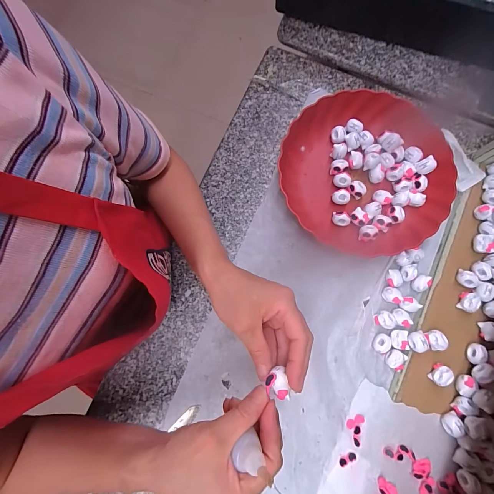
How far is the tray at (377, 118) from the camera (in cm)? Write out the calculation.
Opposite edges: (278, 173), (456, 173)
Physical size ≈ 26.8 cm
Size in the image = 456 − 278 = 178 px
Focal length ≈ 270 px
Distance = focal length × physical size / size in the image = 270 × 26.8 / 178 = 40.7 cm
